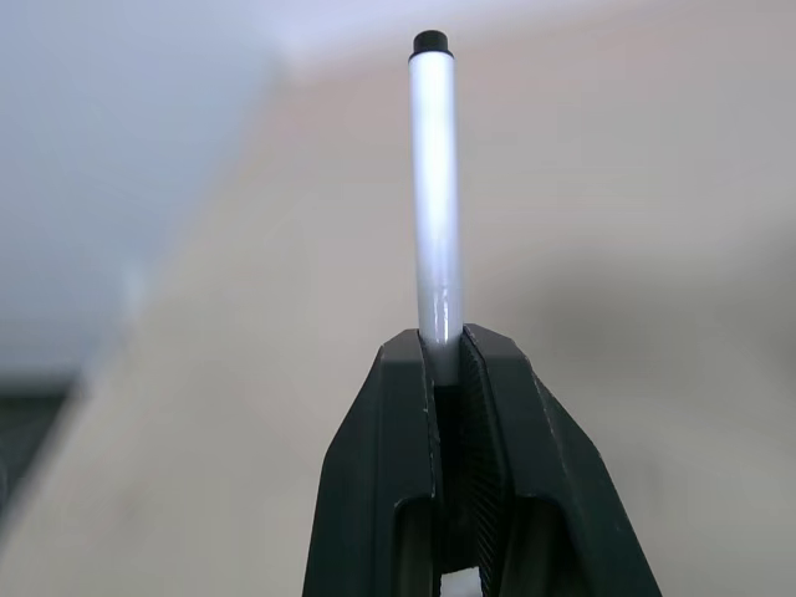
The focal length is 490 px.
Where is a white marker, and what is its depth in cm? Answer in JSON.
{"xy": [432, 62], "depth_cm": 9.7}
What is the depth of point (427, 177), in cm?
9.8
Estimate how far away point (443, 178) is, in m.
0.097
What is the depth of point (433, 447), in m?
0.063
